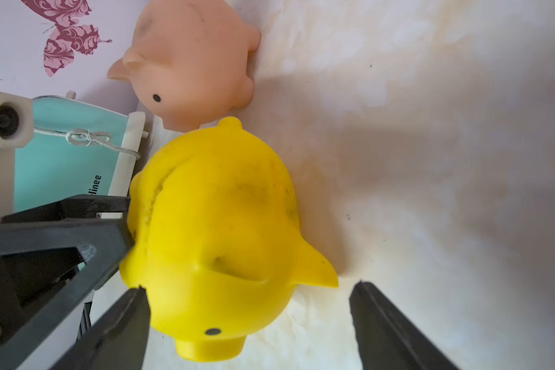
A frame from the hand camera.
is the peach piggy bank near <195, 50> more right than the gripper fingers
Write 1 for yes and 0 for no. 0
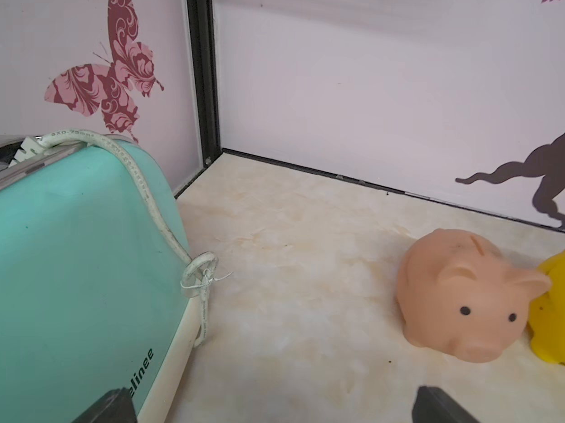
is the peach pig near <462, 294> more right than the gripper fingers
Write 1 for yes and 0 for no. 1
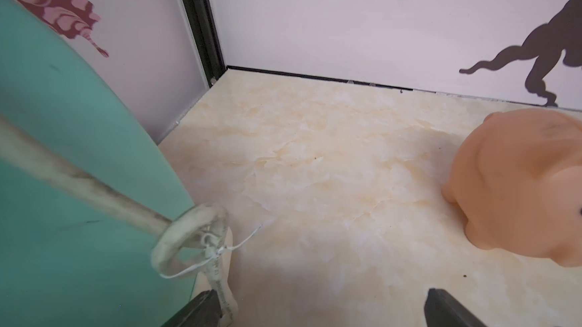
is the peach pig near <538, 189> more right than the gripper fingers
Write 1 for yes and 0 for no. 1
